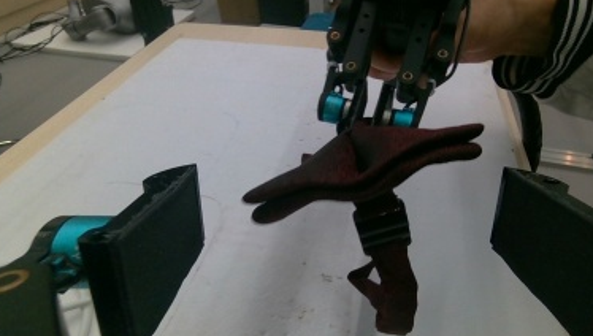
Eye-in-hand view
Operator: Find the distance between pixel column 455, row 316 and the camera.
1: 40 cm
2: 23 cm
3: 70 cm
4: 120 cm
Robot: 2
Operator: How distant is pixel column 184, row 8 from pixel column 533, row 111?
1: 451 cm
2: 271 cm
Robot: 2
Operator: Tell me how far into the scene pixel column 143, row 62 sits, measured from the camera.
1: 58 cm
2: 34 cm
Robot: 1
